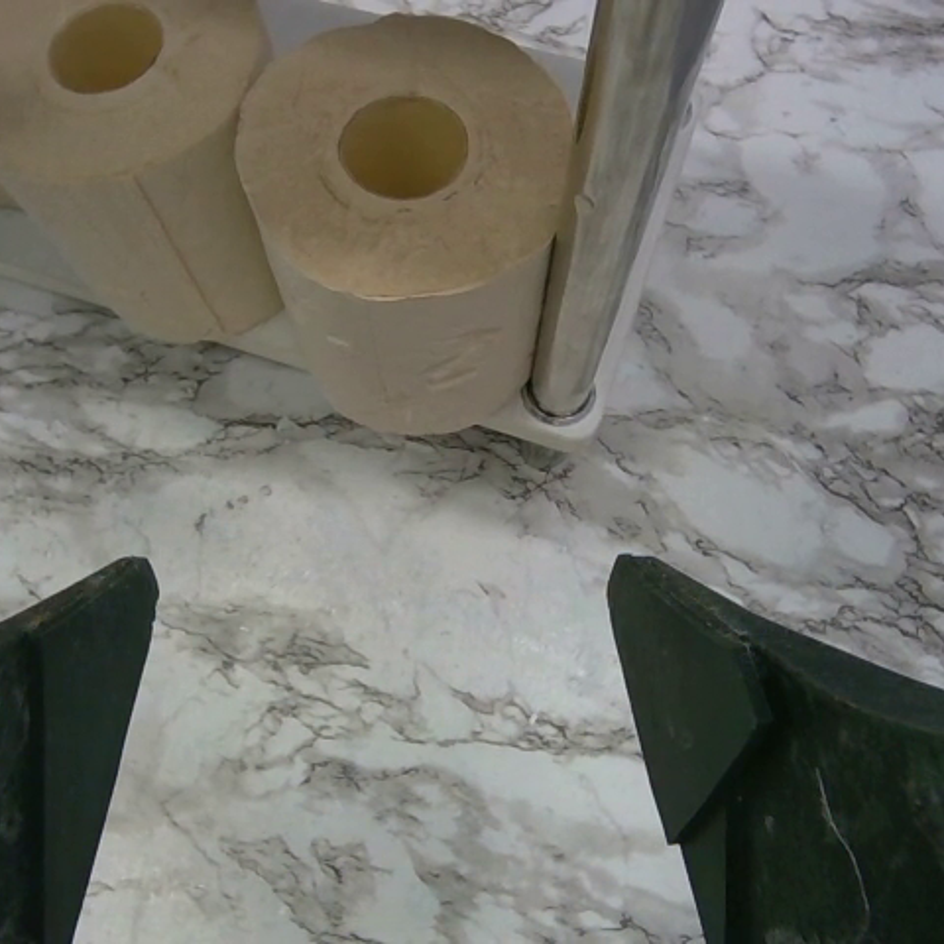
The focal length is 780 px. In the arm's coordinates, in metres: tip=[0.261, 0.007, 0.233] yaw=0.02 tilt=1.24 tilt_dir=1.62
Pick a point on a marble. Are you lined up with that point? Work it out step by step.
Marble: pixel (384, 748)
Spot straight below the gripper: (431, 684)
Gap right in the picture ≈ -0.022 m
Gap up in the picture ≈ -0.028 m
Picture right, in the arm's axes = (cos(yaw), sin(yaw)) = (cos(0.02), sin(0.02)) = (1.000, 0.020)
Picture up, in the arm's axes = (-sin(yaw), cos(yaw)) = (-0.020, 1.000)
Move = gap right * picture right + gap up * picture up = -0.022 * (1.000, 0.020) + (-0.028) * (-0.020, 1.000) = (-0.021, -0.028) m
Goal = tip + move = (0.261, 0.007) + (-0.021, -0.028) = (0.240, -0.021) m
Length of the move = sqrt((-0.021)^2 + (-0.028)^2) = 0.035 m
Lined up (within 0.02 m)? 0.035 >= 0.02, so no
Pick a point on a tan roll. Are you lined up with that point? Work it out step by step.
Tan roll: pixel (406, 138)
Spot straight below the gripper: (431, 684)
Gap right in the picture ≈ 0.001 m
Gap up in the picture ≈ 0.162 m
Picture right, in the arm's axes = (cos(yaw), sin(yaw)) = (cos(0.02), sin(0.02)) = (1.000, 0.020)
Picture up, in the arm's axes = (-sin(yaw), cos(yaw)) = (-0.020, 1.000)
Move = gap right * picture right + gap up * picture up = 0.001 * (1.000, 0.020) + 0.162 * (-0.020, 1.000) = (-0.002, 0.162) m
Goal = tip + move = (0.261, 0.007) + (-0.002, 0.162) = (0.259, 0.169) m
Length of the move = sqrt((-0.002)^2 + 0.162^2) = 0.162 m
Lined up (within 0.02 m)? 0.162 >= 0.02, so no
